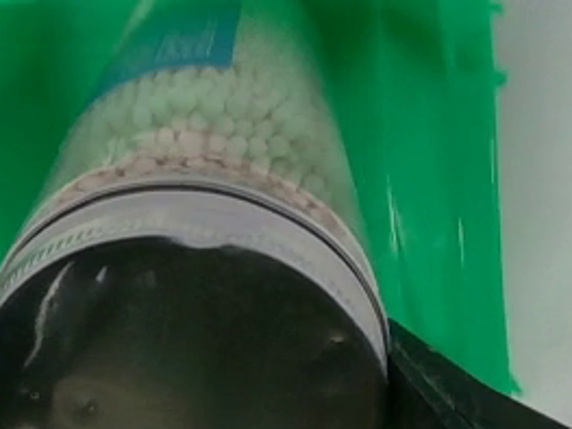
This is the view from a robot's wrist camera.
> The spot at (x=112, y=234) is how far from the camera? (in mm) Number only.
107
> Estimate the distance that separates the spot at (x=96, y=282) and the spot at (x=146, y=214). (in mm) Number only.
11
> Out of the spot at (x=61, y=312) and the spot at (x=414, y=253), which one is the farther away?
spot at (x=414, y=253)
> Given the spot at (x=459, y=112) and the spot at (x=96, y=282), return the one closer to the camera.
spot at (x=96, y=282)
> How far away does the spot at (x=322, y=123) sit from the point where this was shot? (in mm) Number only.
161
> the depth at the spot at (x=146, y=214)? (in mm) Number only.
110
